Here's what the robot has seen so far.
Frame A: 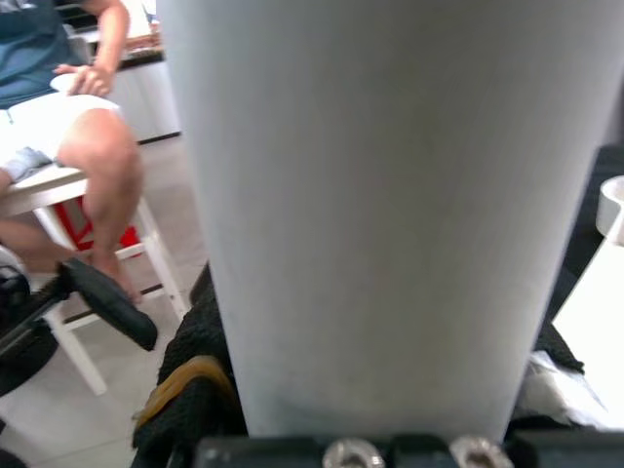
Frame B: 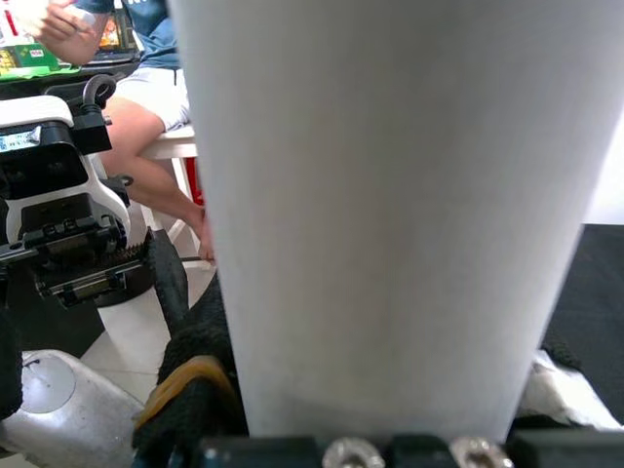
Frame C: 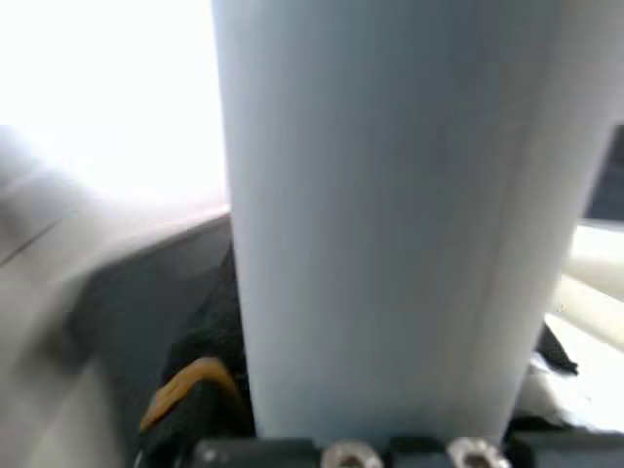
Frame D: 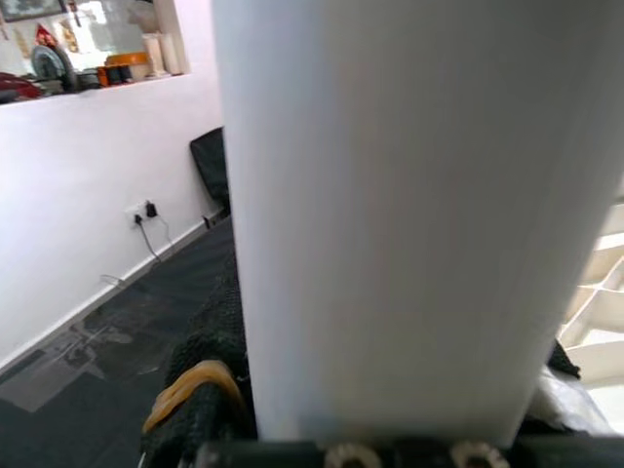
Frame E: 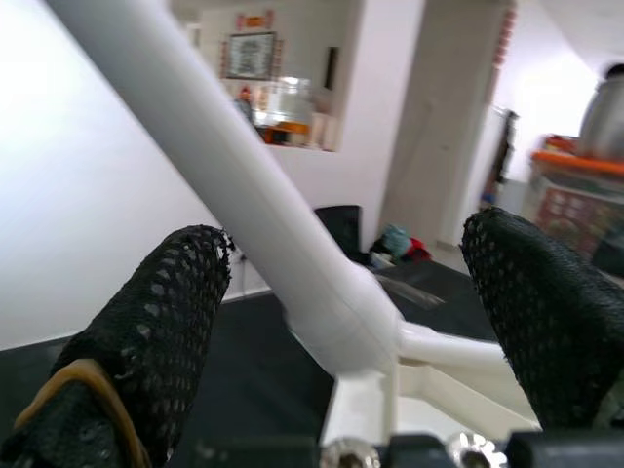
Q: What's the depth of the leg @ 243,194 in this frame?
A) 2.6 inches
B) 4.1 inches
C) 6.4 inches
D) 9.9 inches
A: C
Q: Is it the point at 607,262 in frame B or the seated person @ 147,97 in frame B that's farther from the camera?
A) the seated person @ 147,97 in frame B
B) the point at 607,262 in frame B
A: A
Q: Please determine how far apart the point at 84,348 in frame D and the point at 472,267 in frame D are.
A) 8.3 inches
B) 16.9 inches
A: B
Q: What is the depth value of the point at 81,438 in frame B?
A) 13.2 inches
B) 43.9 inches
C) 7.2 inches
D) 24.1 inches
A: A
